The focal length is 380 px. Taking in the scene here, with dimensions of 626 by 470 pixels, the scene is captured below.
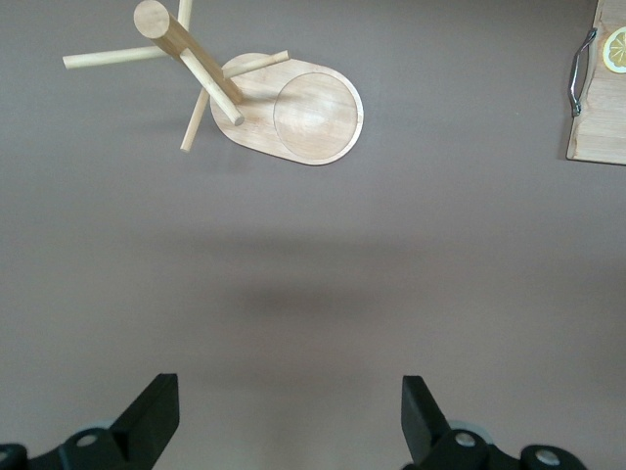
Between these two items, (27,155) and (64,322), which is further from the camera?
(64,322)

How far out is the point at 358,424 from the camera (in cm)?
63.9

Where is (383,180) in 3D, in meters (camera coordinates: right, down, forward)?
(0.100, -0.087, 0.561)

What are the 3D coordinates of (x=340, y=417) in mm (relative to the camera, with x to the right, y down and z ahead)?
(42, 300, 636)

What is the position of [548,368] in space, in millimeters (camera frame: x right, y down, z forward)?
(386, 215, 625)

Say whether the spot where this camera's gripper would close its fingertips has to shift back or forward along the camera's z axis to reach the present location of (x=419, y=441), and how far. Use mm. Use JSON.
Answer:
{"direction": "back", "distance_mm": 40}

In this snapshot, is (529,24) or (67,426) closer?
(529,24)

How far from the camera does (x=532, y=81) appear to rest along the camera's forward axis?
0.537 metres

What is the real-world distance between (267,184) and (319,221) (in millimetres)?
94

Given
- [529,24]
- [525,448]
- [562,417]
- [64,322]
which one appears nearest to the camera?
[525,448]

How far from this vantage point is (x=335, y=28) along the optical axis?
1.705 feet

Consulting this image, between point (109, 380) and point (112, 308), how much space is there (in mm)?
125

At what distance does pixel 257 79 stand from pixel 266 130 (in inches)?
2.70

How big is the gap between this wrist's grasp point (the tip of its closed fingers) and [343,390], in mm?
501

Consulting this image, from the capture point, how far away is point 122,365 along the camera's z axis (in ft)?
2.005

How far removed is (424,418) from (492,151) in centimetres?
52.5

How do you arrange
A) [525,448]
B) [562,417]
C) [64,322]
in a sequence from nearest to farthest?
[525,448], [64,322], [562,417]

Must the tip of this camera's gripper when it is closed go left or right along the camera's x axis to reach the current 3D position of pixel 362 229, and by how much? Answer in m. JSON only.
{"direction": "right", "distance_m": 0.080}

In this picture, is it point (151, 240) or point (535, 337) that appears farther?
point (535, 337)

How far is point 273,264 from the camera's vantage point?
58.3cm

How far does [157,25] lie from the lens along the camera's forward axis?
0.822ft

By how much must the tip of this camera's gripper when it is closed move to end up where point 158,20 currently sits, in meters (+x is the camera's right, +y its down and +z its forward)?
(-0.094, -0.208, 0.085)

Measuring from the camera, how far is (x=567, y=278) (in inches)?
23.43

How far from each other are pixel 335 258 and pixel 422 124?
0.769 feet

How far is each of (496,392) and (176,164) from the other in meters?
0.630

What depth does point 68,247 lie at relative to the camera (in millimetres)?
572

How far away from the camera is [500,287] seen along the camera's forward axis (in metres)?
0.596
